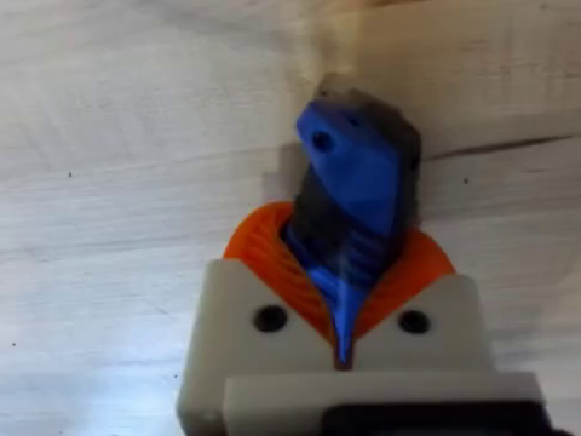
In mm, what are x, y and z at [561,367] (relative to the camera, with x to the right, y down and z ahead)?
(154, 85, 240)

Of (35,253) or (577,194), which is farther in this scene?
(35,253)

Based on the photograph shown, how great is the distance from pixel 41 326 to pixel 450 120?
25.0cm

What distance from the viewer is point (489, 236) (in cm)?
19.4

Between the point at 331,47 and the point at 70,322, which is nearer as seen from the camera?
the point at 331,47

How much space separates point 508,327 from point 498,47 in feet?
0.486

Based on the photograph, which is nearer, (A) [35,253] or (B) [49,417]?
(A) [35,253]

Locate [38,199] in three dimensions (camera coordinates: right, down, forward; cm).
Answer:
(-11.4, -0.9, 21.3)

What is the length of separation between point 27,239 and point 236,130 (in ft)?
0.413

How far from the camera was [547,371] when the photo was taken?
24.3cm

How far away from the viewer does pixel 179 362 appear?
0.275m

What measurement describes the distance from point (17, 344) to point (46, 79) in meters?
0.180

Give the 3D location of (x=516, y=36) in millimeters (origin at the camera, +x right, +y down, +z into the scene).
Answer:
(77, -62, 144)

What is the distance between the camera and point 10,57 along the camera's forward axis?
0.572ft

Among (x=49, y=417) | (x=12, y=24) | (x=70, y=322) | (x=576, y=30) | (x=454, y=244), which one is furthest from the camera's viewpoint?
(x=49, y=417)

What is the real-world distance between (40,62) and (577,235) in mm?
232

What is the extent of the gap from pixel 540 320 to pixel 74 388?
11.37 inches

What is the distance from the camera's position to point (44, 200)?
213mm

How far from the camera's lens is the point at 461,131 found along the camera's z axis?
167mm

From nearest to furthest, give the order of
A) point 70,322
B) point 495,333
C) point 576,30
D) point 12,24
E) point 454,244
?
point 576,30 < point 12,24 < point 454,244 < point 495,333 < point 70,322

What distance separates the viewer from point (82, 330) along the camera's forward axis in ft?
0.876

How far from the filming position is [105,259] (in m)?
0.231

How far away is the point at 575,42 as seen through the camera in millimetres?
143
